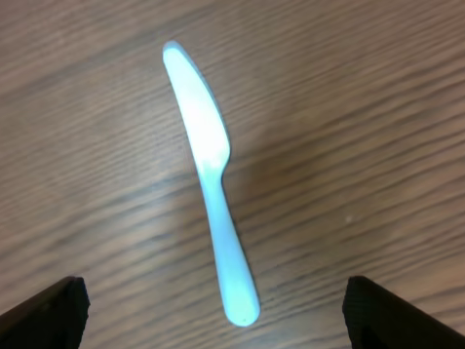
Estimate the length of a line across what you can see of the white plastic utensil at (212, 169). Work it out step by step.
True size ≈ 17.0 cm
Opposite edges: (183, 49), (250, 324)
Apparent size = sqrt((250 - 183)^2 + (324 - 49)^2) = 283 px
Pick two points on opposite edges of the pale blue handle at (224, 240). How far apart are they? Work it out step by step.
True size ≈ 9.4 cm
Opposite edges: (209, 178), (246, 326)
Apparent size = sqrt((246 - 209)^2 + (326 - 178)^2) = 153 px
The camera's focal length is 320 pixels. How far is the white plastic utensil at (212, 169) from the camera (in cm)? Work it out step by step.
Distance = focal length * true size / apparent size = 320 * 17.0 / 283 = 19.2 cm
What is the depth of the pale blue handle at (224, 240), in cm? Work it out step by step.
Distance = focal length * true size / apparent size = 320 * 9.4 / 153 = 19.7 cm
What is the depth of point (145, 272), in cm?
20.0
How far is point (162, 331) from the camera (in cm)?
20.4
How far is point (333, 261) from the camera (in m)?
0.195
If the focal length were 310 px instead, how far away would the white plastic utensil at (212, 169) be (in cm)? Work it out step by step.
Distance = focal length * true size / apparent size = 310 * 17.0 / 283 = 18.6 cm
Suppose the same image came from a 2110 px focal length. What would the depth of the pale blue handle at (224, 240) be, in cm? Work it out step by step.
Distance = focal length * true size / apparent size = 2110 * 9.4 / 153 = 129.6 cm
